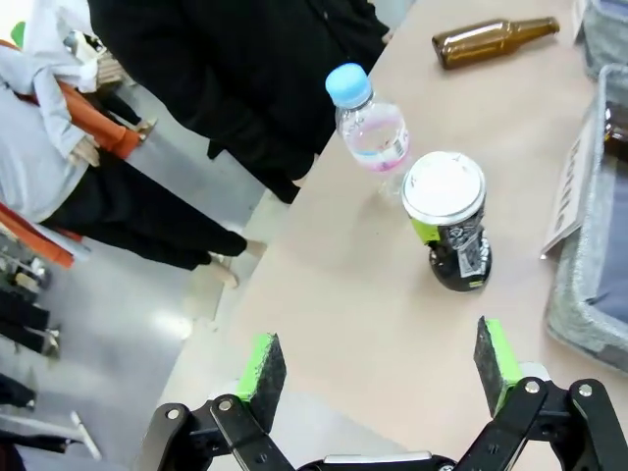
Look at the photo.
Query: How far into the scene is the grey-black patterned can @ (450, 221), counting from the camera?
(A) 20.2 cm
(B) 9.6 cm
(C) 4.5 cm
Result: (A) 20.2 cm
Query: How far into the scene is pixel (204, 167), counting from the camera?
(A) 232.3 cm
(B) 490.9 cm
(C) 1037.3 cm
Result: (A) 232.3 cm
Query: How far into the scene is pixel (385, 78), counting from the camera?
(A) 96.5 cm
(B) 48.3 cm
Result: (B) 48.3 cm
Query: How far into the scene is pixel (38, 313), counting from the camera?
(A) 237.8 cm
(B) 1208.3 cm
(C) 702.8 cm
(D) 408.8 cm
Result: (A) 237.8 cm
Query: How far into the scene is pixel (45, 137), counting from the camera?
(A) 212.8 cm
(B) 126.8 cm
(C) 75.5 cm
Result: (C) 75.5 cm
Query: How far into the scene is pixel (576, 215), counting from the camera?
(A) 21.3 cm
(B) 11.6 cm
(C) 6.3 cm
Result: (A) 21.3 cm
